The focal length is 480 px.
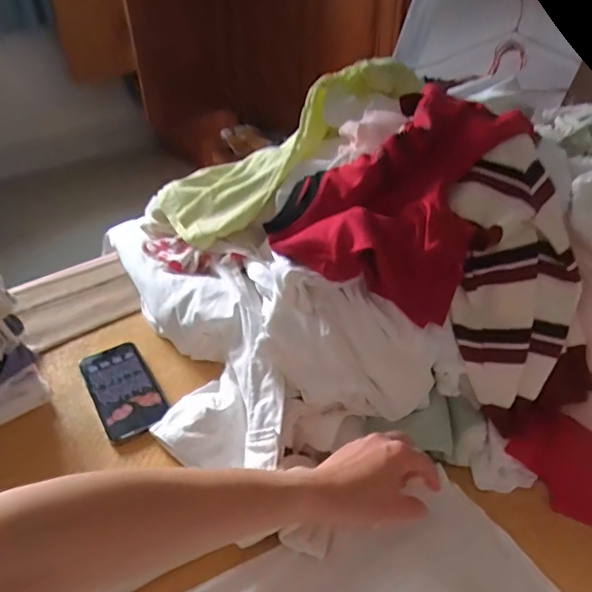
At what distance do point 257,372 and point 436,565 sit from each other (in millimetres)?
244

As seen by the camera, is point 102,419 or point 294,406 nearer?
point 294,406

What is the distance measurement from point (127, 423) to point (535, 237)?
1.607ft

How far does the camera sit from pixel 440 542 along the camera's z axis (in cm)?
44.3

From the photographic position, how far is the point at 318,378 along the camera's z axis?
50.2 cm

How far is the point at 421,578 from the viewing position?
424 millimetres

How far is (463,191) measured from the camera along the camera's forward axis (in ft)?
1.581

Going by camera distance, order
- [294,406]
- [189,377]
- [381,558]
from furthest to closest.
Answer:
1. [189,377]
2. [294,406]
3. [381,558]

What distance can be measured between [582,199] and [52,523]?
0.521 metres

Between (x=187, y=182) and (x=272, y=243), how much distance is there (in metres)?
0.259

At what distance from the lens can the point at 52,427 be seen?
0.555 meters

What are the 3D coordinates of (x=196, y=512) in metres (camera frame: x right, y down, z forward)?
(-0.059, 0.128, 0.282)

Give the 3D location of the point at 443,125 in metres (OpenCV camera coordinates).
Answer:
(0.164, -0.189, 0.529)

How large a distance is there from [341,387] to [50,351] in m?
0.414

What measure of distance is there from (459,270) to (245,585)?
35.6 cm

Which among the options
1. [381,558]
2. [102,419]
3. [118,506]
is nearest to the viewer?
[118,506]

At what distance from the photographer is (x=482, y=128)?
541 mm

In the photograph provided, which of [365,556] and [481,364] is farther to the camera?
[481,364]

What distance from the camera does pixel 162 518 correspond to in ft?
0.860

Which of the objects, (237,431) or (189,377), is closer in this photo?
(237,431)

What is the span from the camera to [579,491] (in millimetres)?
478

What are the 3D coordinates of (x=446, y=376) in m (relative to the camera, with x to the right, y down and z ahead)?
(0.158, 0.085, 0.501)

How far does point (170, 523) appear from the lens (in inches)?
10.45
